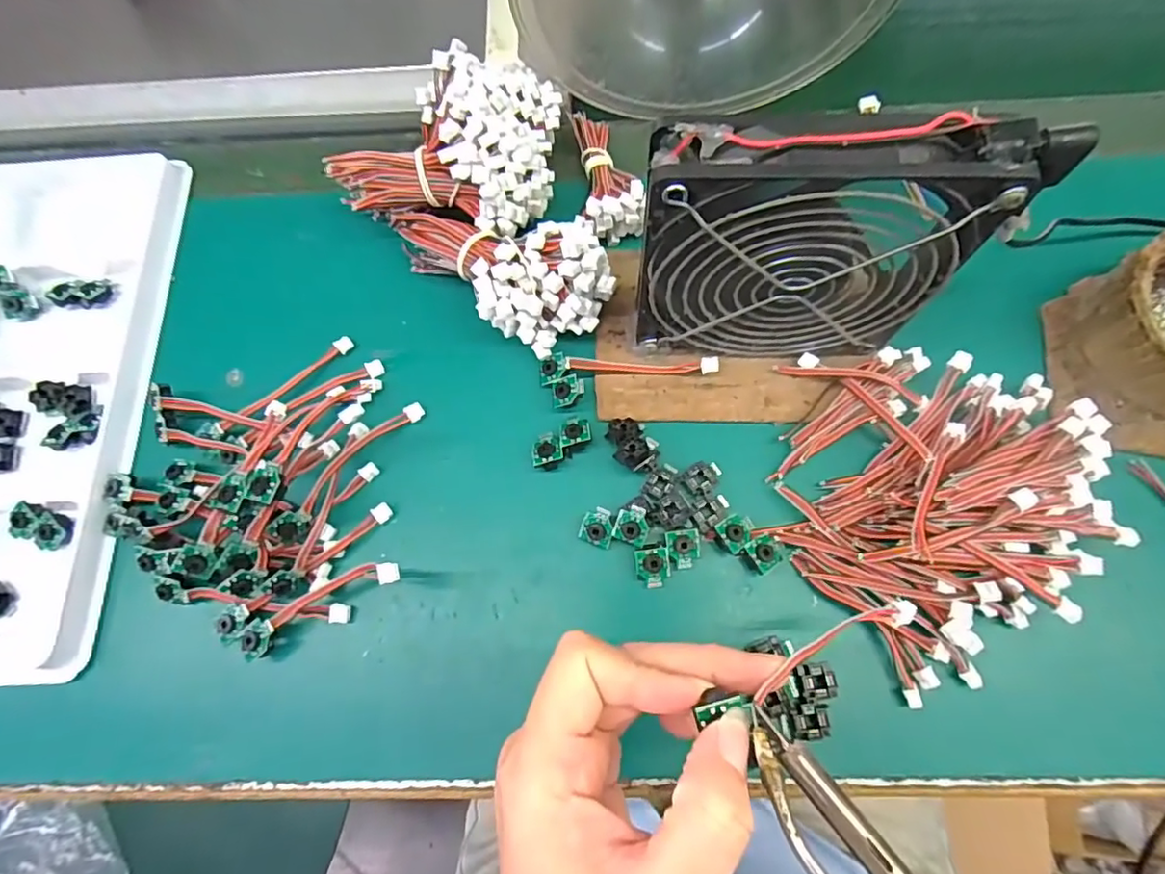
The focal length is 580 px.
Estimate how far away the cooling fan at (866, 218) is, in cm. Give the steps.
Edge pixels: (649, 141), (1098, 141)
Actual size ≈ 18.2 cm
Apparent size = 1098 - 649 = 449 px
Distance = focal length × actual size / apparent size = 580 × 18.2 / 449 = 23.5 cm
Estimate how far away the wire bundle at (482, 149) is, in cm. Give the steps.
Edge pixels: (501, 63), (503, 236)
Actual size ≈ 9.2 cm
Apparent size = √((503 - 501)² + (236 - 63)²) = 173 px
Distance = focal length × actual size / apparent size = 580 × 9.2 / 173 = 30.8 cm
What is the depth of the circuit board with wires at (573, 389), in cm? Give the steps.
Edge pixels: (540, 365), (719, 370)
Actual size ≈ 8.9 cm
Apparent size = √((719 - 540)² + (370 - 365)²) = 179 px
Distance = focal length × actual size / apparent size = 580 × 8.9 / 179 = 28.8 cm
